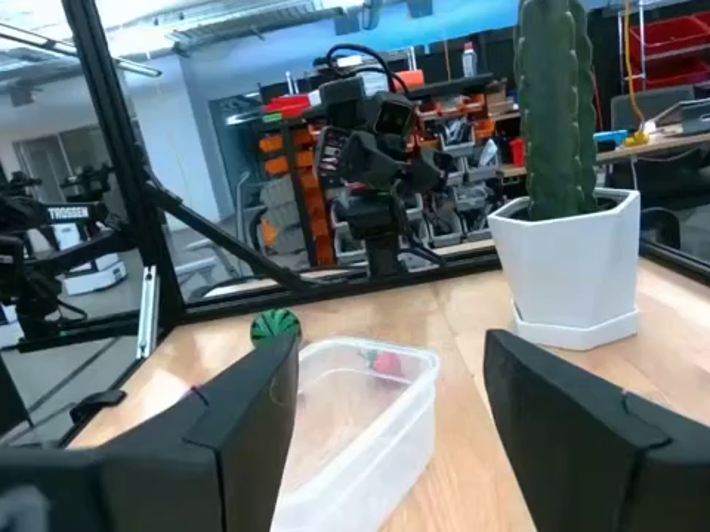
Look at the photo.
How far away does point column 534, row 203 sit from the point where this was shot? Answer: The distance from the camera to point column 534, row 203 is 48.4 cm.
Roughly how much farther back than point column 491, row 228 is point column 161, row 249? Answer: Point column 161, row 249 sits deeper in the scene than point column 491, row 228, by 23.2 cm.
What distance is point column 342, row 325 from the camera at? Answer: Measured from the camera, point column 342, row 325 is 64.1 cm away.
